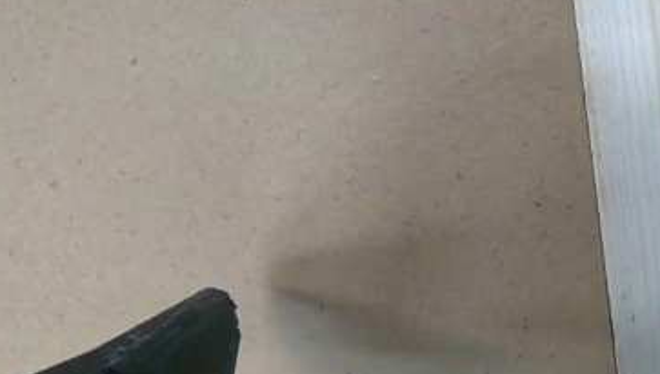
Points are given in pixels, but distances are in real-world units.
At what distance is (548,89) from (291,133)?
54 mm

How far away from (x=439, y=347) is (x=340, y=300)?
0.024 meters

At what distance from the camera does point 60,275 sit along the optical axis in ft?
0.658

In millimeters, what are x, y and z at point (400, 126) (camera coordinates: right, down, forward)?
(15, -12, 159)

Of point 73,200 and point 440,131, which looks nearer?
point 440,131

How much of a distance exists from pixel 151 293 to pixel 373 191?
2.43 inches

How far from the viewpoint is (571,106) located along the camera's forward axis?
0.474ft

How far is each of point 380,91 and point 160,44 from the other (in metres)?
0.049

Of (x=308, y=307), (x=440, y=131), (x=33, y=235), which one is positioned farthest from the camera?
(x=33, y=235)

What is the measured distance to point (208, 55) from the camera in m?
0.171

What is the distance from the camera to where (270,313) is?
18.1 centimetres

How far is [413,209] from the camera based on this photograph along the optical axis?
16.2 centimetres

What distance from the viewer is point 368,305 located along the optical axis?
171mm

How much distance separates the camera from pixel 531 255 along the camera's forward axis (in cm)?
15.5

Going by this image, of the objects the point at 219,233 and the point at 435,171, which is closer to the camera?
the point at 435,171

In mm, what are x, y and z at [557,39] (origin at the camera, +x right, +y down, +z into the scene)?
(42, -28, 143)

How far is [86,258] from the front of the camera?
0.644 ft

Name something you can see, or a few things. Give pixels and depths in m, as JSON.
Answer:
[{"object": "backing board", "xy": [144, 49], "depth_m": 0.176}]
